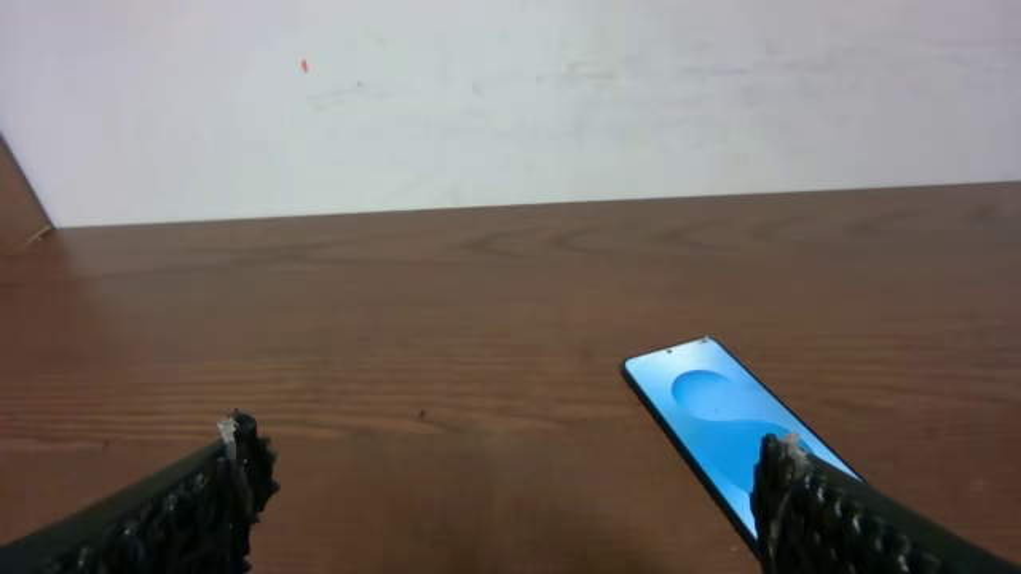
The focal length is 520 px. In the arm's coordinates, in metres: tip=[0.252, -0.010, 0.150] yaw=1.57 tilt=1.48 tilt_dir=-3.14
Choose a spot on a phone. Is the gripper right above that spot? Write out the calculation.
Phone: at (713, 408)
Going straight down, the gripper lands: below the image
Gap right in the image: about 0.115 m
Gap up in the image: about 0.167 m
Image right, in the arm's axes = (cos(yaw), sin(yaw)) = (cos(1.57), sin(1.57)) = (0.001, 1.000)
Image up, in the arm's axes = (-sin(yaw), cos(yaw)) = (-1.000, 0.001)
Move = gap right * image right + gap up * image up = 0.115 * (0.001, 1.000) + 0.167 * (-1.000, 0.001) = (-0.167, 0.115) m
Target = tip + move = (0.252, -0.010) + (-0.167, 0.115) = (0.085, 0.105) m
Length of the move = sqrt((-0.167)^2 + 0.115^2) = 0.203 m
Lined up (within 0.02 m)? 0.203 >= 0.02, so no
